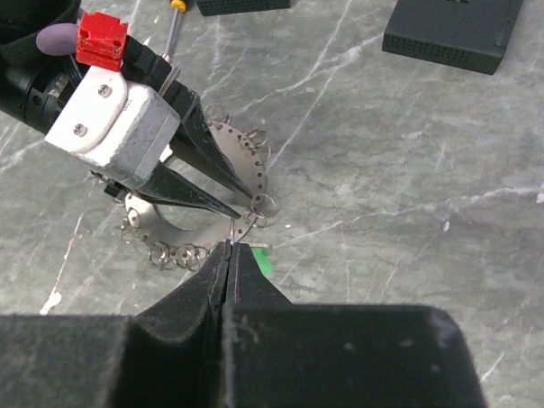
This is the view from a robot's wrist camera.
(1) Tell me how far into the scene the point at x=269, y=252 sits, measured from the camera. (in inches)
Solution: 13.6
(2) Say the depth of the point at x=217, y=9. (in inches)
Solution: 16.6
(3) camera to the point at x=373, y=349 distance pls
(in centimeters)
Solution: 3.2
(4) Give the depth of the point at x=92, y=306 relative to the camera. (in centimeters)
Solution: 36.1
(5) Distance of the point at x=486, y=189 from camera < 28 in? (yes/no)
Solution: yes
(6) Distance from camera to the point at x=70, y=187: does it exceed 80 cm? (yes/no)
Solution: no
